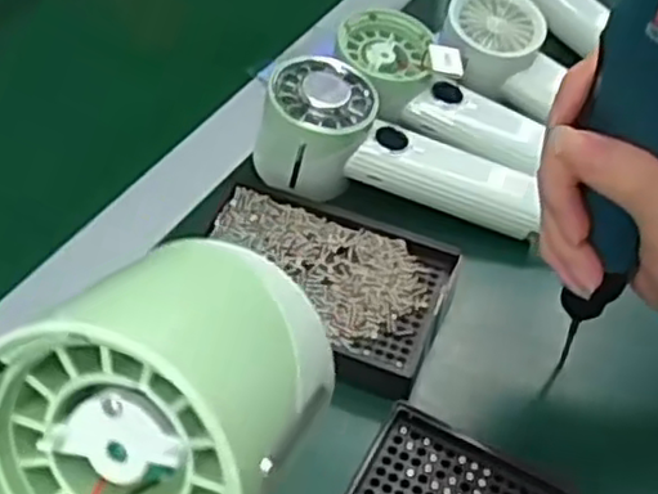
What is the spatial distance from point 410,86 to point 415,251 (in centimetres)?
10.6

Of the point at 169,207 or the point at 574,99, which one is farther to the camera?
the point at 169,207

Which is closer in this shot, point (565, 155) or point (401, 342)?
point (565, 155)

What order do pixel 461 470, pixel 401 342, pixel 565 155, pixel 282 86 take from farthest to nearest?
1. pixel 282 86
2. pixel 401 342
3. pixel 461 470
4. pixel 565 155

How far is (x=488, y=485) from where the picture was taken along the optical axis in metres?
0.386

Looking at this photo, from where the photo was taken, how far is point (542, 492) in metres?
0.385

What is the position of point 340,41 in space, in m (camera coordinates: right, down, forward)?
(0.007, -0.125, 0.515)

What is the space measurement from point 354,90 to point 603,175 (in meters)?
0.208

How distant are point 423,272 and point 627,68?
0.604ft

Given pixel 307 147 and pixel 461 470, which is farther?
pixel 307 147

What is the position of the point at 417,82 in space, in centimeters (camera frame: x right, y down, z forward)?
(5.4, -9.9, 50.8)

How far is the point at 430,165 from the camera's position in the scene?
0.490 metres

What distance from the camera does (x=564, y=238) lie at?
35.4cm

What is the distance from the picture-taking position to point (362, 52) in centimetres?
52.6

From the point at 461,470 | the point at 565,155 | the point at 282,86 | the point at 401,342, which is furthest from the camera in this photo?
the point at 282,86

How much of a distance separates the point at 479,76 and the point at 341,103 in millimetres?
104

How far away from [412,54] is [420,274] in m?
0.152

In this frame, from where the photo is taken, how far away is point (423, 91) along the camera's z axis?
20.18 inches

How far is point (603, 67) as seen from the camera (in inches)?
12.15

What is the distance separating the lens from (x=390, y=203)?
1.646 ft

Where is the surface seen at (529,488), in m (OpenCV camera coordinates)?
(0.091, 0.109, 0.386)

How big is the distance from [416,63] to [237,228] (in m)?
0.155

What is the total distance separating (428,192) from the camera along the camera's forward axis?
0.489 metres
